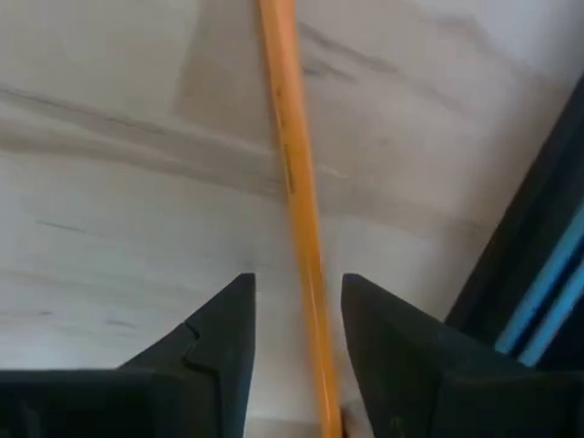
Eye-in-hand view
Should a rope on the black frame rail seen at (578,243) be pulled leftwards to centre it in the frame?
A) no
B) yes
B

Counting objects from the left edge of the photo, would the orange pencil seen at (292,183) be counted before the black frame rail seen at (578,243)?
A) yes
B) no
A

